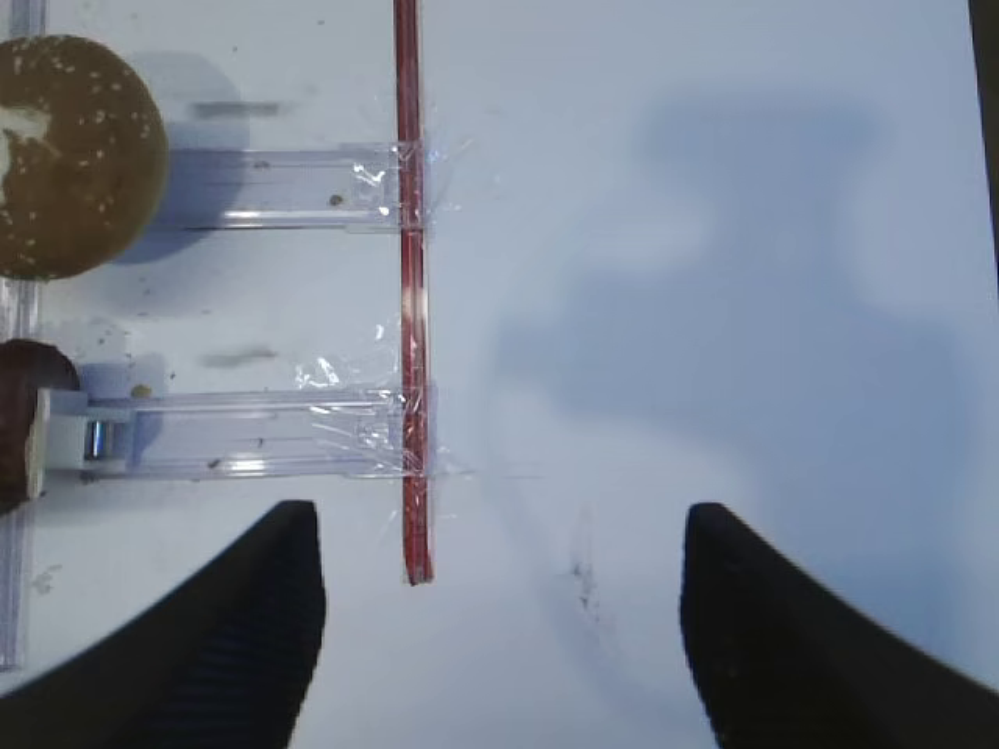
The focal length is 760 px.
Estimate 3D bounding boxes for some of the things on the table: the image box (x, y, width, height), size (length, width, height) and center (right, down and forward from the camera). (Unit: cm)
- clear plastic rail: [28, 389, 386, 106]; [12.8, 3.7, 4.8]; [-10.4, 2.4, 30.3] cm

